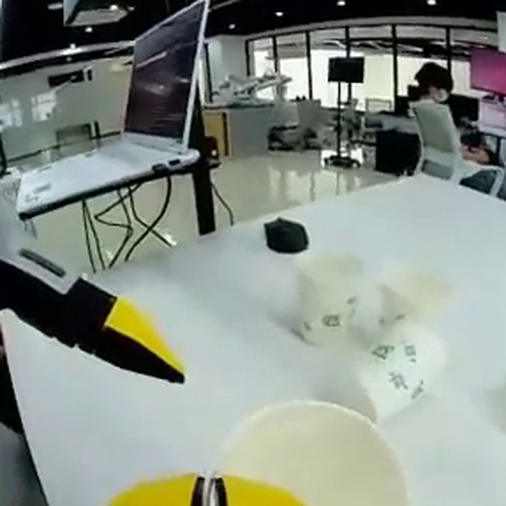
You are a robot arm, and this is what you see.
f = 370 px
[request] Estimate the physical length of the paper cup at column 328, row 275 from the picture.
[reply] About 3.5 inches.
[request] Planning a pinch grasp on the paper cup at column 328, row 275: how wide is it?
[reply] About 2.1 inches.
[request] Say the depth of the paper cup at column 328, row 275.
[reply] About 13.1 inches.
